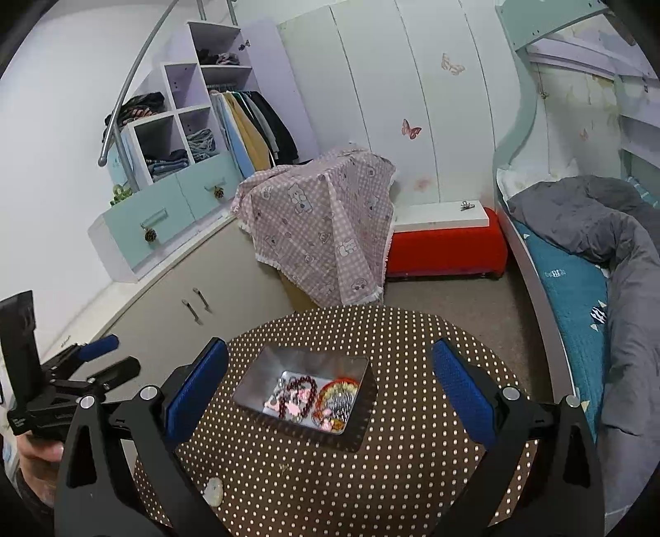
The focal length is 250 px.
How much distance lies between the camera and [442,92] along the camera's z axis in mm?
1083

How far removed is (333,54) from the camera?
3.710 ft

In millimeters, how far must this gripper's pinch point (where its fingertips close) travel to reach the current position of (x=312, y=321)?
305

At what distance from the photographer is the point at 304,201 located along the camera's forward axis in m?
0.991

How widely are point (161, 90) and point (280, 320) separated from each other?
3.805ft

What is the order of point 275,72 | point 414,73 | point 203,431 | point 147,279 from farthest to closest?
point 275,72 → point 414,73 → point 147,279 → point 203,431

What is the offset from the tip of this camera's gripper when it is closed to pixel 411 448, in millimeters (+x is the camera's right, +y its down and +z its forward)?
(85, 150, 79)

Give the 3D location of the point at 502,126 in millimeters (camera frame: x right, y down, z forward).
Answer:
(1008, -830, 1045)

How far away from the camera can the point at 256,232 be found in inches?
44.47

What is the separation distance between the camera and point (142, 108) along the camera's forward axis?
27.36 inches

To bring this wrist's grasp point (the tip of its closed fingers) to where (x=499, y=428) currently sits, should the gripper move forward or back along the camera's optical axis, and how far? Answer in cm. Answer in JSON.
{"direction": "back", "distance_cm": 7.8}

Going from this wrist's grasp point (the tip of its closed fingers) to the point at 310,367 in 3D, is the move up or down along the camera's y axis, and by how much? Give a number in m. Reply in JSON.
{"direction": "down", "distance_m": 0.086}

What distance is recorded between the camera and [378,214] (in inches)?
50.90

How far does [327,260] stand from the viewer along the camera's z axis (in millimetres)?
1079

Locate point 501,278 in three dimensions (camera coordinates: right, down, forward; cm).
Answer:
(102.9, 5.1, 126.9)

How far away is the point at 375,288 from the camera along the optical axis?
1048 mm

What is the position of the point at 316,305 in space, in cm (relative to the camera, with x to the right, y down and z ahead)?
(-6.6, 18.7, 132.4)

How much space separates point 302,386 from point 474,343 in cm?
23.7

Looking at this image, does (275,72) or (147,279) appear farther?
(275,72)

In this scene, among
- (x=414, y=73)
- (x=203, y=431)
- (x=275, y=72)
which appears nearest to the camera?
(x=203, y=431)

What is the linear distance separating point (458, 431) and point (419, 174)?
1.502 meters

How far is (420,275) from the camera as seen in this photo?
1.444 meters

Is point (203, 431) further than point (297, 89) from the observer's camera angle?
No

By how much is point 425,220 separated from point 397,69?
91.6 cm

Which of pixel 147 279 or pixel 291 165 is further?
pixel 291 165

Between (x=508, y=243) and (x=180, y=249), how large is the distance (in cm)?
163.6

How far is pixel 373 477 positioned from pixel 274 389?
0.588ft
